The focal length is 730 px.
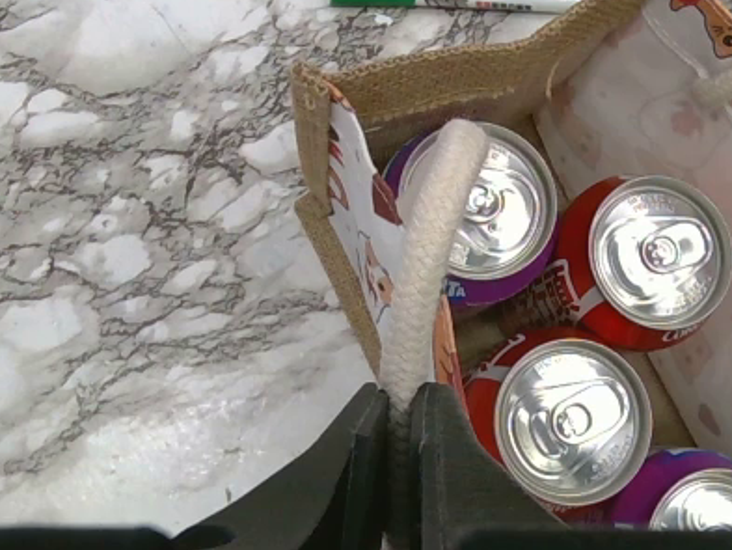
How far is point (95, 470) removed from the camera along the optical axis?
0.327 m

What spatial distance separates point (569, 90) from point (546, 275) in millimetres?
92

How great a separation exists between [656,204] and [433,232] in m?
0.140

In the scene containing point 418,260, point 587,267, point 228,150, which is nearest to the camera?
point 418,260

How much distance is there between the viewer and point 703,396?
1.011 ft

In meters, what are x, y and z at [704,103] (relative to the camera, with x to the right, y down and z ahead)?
(0.119, -0.060, 0.248)

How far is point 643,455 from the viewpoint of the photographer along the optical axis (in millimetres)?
228

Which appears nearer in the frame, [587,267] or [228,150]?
[587,267]

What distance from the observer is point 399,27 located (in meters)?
0.374

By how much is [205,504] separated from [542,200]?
200 millimetres

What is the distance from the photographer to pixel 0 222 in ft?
1.124

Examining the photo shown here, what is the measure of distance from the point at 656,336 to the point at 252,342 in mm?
181

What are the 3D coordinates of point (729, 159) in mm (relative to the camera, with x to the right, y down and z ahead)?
(133, -42, 257)

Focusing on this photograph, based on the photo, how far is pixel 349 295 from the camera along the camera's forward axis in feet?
1.100

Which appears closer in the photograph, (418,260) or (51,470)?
(418,260)

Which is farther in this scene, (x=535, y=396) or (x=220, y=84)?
(x=220, y=84)

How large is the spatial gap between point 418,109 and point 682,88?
0.102 metres

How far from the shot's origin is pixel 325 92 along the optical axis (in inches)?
7.98

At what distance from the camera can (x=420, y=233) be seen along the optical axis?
0.452 ft

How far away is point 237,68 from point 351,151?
0.577 ft

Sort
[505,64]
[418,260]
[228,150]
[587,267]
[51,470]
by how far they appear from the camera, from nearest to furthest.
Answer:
[418,260] < [505,64] < [587,267] < [51,470] < [228,150]

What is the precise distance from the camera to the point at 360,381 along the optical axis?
13.43 inches

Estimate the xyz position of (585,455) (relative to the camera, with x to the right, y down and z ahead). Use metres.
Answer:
(0.071, 0.058, 0.227)
